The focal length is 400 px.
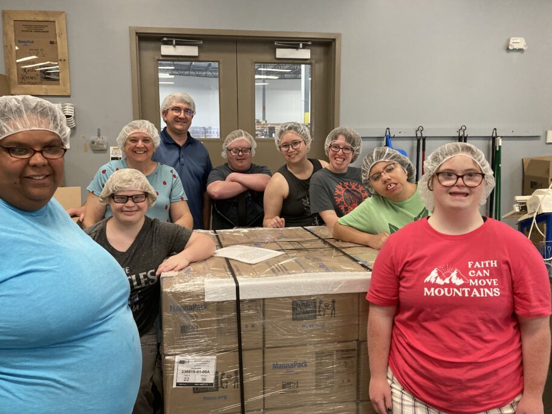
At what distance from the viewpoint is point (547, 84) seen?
13.5 ft

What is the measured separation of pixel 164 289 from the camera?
135 cm

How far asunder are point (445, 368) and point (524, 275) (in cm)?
34

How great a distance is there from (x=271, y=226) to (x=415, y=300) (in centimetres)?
119

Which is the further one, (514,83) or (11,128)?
(514,83)

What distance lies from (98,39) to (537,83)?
4200 millimetres

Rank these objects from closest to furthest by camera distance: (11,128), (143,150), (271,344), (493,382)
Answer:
(11,128), (493,382), (271,344), (143,150)

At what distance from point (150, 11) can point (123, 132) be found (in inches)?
64.2

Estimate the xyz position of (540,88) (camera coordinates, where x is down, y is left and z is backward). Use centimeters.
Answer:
(-120, -267, -412)

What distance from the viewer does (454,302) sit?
1.16m

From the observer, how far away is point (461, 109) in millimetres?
4005

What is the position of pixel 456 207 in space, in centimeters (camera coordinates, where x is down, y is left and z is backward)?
(0, -52, -118)

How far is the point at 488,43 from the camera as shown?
3.96 meters

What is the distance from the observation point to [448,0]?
3830 mm

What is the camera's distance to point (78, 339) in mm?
937

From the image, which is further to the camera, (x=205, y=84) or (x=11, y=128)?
(x=205, y=84)

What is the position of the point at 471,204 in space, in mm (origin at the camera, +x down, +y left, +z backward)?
(-8, -568, -1190)

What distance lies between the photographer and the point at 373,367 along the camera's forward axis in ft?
4.36

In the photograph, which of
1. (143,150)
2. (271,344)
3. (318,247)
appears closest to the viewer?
(271,344)

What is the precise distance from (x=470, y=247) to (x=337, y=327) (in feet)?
1.77

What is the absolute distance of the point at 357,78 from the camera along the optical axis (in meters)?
3.78

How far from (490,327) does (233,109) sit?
306 cm
